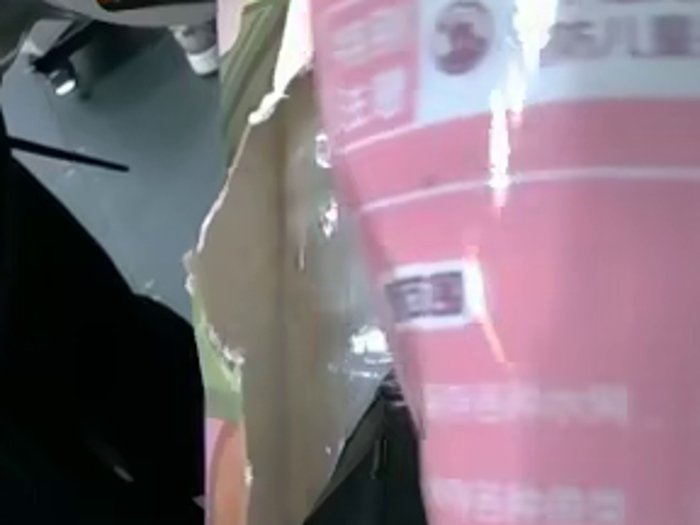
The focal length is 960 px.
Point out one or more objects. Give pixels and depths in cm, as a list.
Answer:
- carton (633, 185): 5.4 cm

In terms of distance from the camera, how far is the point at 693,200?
5.3 cm

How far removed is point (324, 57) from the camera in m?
0.066

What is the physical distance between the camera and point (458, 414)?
58 millimetres

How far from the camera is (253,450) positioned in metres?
0.094

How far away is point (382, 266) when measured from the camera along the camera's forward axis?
62 millimetres

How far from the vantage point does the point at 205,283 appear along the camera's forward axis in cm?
10.0

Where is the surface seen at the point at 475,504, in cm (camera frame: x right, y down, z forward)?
(0.8, 1.5, 5.7)

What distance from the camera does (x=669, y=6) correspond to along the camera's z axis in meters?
0.054

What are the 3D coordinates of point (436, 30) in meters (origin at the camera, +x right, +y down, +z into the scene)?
(0.005, -0.014, 0.059)

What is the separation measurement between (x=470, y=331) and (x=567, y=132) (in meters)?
0.013

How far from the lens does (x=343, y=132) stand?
0.064 meters
